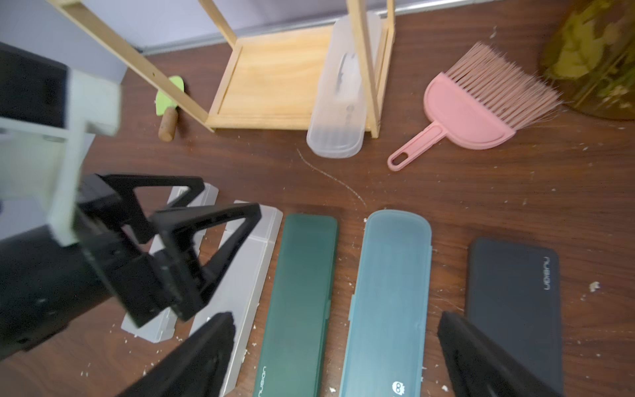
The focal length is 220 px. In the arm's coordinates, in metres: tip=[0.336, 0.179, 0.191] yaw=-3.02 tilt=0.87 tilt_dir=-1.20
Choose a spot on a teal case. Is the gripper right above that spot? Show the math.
Teal case: pixel (389, 302)
Where the gripper would land: (368, 306)
Gap right in the image ≈ 0.022 m
Gap up in the image ≈ 0.004 m
Image right, in the arm's axes = (cos(yaw), sin(yaw)) = (cos(-3.02), sin(-3.02)) = (-0.993, -0.121)
Image up, in the arm's axes = (-sin(yaw), cos(yaw)) = (0.121, -0.993)
Move = gap right · image right + gap up · image up = 0.022 · (-0.993, -0.121) + 0.004 · (0.121, -0.993) = (-0.021, -0.007) m
Goal = tip + move = (0.336, 0.179) + (-0.021, -0.007) = (0.315, 0.172) m
Distance to move = √((-0.021)² + (-0.007)²) = 0.022 m
Lined up (within 0.02 m)? 0.022 ≥ 0.02, so no
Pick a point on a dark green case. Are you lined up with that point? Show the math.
Dark green case: pixel (292, 353)
Where the gripper would land: (368, 306)
Gap right in the image ≈ -0.085 m
Gap up in the image ≈ -0.046 m
Image right, in the arm's axes = (cos(yaw), sin(yaw)) = (cos(-3.02), sin(-3.02)) = (-0.993, -0.121)
Image up, in the arm's axes = (-sin(yaw), cos(yaw)) = (0.121, -0.993)
Move = gap right · image right + gap up · image up = -0.085 · (-0.993, -0.121) + (-0.046) · (0.121, -0.993) = (0.079, 0.056) m
Goal = tip + move = (0.336, 0.179) + (0.079, 0.056) = (0.415, 0.235) m
Distance to move = √(0.079² + 0.056²) = 0.097 m
Lined up (within 0.02 m)? 0.097 ≥ 0.02, so no
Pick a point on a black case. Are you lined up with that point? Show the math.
Black case: pixel (512, 299)
Where the gripper would land: (368, 306)
Gap right in the image ≈ 0.133 m
Gap up in the image ≈ 0.008 m
Image right, in the arm's axes = (cos(yaw), sin(yaw)) = (cos(-3.02), sin(-3.02)) = (-0.993, -0.121)
Image up, in the arm's axes = (-sin(yaw), cos(yaw)) = (0.121, -0.993)
Move = gap right · image right + gap up · image up = 0.133 · (-0.993, -0.121) + 0.008 · (0.121, -0.993) = (-0.131, -0.024) m
Goal = tip + move = (0.336, 0.179) + (-0.131, -0.024) = (0.205, 0.155) m
Distance to move = √((-0.131)² + (-0.024)²) = 0.133 m
Lined up (within 0.02 m)? 0.133 ≥ 0.02, so no
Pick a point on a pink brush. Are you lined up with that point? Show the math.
Pink brush: pixel (484, 100)
Where the gripper would land: (368, 306)
Gap right in the image ≈ 0.162 m
Gap up in the image ≈ 0.233 m
Image right, in the arm's axes = (cos(yaw), sin(yaw)) = (cos(-3.02), sin(-3.02)) = (-0.993, -0.121)
Image up, in the arm's axes = (-sin(yaw), cos(yaw)) = (0.121, -0.993)
Move = gap right · image right + gap up · image up = 0.162 · (-0.993, -0.121) + 0.233 · (0.121, -0.993) = (-0.133, -0.251) m
Goal = tip + move = (0.336, 0.179) + (-0.133, -0.251) = (0.203, -0.072) m
Distance to move = √((-0.133)² + (-0.251)²) = 0.284 m
Lined up (within 0.02 m)? 0.284 ≥ 0.02, so no
